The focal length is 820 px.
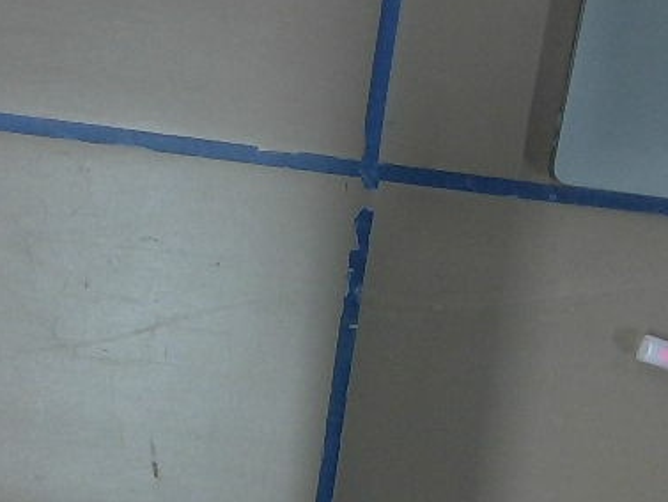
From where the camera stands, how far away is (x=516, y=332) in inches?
19.06

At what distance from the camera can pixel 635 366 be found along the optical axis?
0.490 meters

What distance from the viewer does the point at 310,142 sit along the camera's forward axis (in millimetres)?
459

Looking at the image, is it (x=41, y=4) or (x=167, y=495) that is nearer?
(x=41, y=4)

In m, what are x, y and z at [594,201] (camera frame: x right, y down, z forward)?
(0.147, -0.028, 0.471)

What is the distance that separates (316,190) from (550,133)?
0.134m

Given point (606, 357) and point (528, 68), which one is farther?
point (606, 357)

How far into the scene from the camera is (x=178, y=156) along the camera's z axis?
45.9 centimetres

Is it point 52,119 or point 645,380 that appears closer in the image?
point 52,119

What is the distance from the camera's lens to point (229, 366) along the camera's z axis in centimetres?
48.2

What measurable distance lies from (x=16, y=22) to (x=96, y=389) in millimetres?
213

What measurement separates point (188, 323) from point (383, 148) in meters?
0.151

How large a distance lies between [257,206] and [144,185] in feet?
0.213

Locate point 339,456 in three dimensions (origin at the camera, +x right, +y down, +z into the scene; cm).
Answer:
(0.3, 12.4, 49.5)

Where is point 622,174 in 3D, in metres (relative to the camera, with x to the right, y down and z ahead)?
(0.160, -0.042, 0.461)

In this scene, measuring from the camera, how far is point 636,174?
46.1 cm

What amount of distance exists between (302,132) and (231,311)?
4.38 inches

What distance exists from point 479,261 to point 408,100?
0.331ft

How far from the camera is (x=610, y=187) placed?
0.462 meters

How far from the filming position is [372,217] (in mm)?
469

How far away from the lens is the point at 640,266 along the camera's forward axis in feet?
1.572
